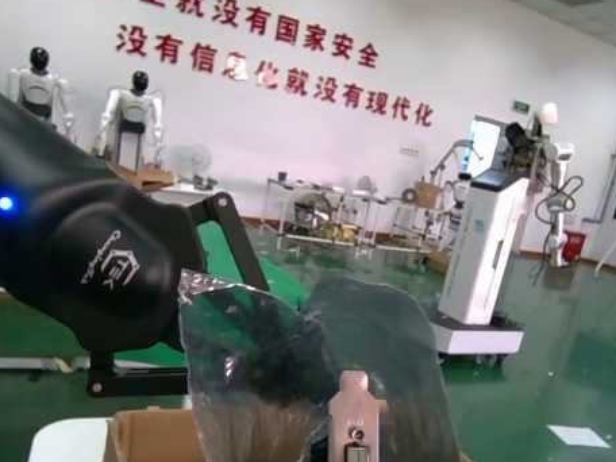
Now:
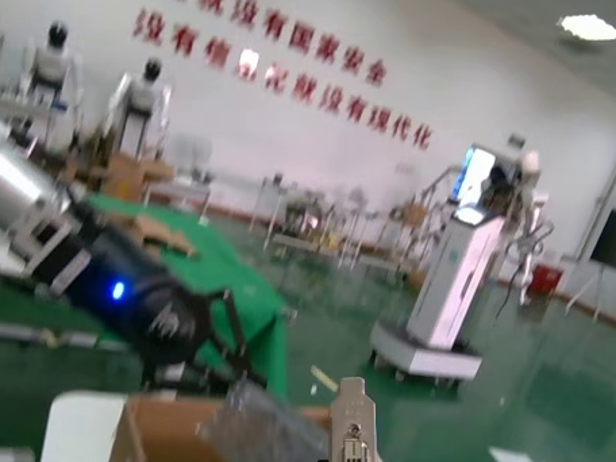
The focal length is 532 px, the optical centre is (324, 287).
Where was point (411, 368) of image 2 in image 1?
[450, 349]
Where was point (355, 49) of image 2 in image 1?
[343, 36]
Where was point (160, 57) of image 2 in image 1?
[145, 70]
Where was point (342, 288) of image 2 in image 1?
[362, 278]
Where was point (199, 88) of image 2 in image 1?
[189, 95]
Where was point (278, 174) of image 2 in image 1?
[282, 173]
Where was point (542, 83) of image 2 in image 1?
[540, 42]
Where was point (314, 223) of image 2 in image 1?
[325, 217]
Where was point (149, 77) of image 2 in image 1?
[137, 91]
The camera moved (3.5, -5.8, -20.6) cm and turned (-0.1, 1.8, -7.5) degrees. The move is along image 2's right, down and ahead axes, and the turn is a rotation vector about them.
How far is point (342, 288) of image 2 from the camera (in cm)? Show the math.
Same point in image 1: (362, 278)
Lens distortion: small
Without the rotation = (362, 278) rotated by (0.1, -1.8, 7.5) degrees = (346, 281)
Shift in y = 281 - 288 = -7 px, too small to triangulate
Depth by eye ≈ 539.9 cm
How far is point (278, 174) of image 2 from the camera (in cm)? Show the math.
Same point in image 1: (282, 173)
Lens distortion: small
Without the rotation = (282, 173) rotated by (0.1, -1.8, 7.5) degrees = (281, 166)
Shift in y = 166 - 174 = -8 px, too small to triangulate
Depth by eye ≈ 645.2 cm
